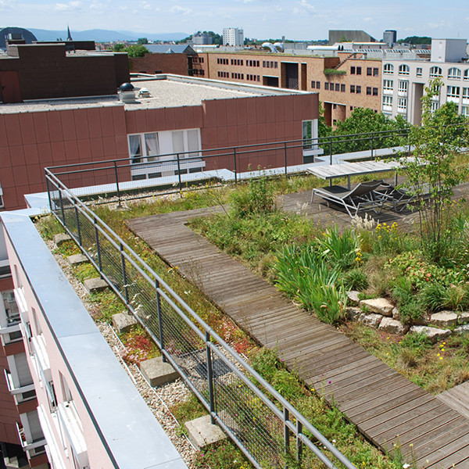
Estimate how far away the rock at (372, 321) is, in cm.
680.1
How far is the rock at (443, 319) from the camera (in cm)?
660.9
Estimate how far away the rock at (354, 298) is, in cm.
724.2
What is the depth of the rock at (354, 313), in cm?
700.4
